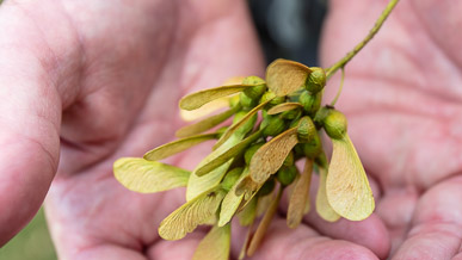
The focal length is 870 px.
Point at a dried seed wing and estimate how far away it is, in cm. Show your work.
Pixel: (349, 183)
Endpoints: (339, 140), (356, 220)
Size in the image = sqrt((356 - 339)^2 + (220 - 140)^2) = 82 px
Physical size ≈ 2.1 cm
Depth = focal length * physical size / size in the image = 870 * 2.1 / 82 = 22.3 cm
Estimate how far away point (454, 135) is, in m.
0.285
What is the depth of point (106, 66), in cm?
26.9
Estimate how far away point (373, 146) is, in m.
0.297
